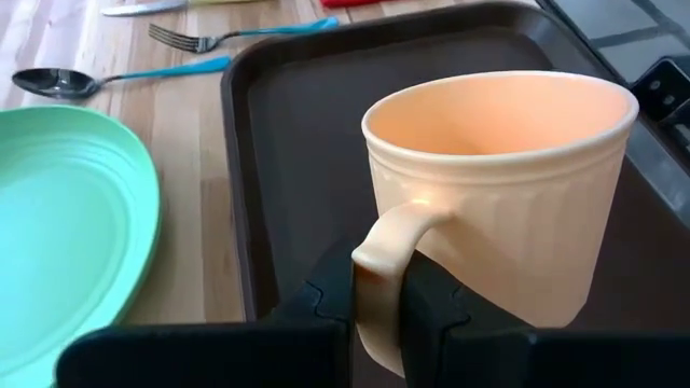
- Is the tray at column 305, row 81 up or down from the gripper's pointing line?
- up
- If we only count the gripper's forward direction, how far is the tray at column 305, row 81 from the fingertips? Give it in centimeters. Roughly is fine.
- 28cm
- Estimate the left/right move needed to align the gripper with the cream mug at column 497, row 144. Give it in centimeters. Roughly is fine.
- right: 6cm
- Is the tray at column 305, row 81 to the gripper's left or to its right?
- left
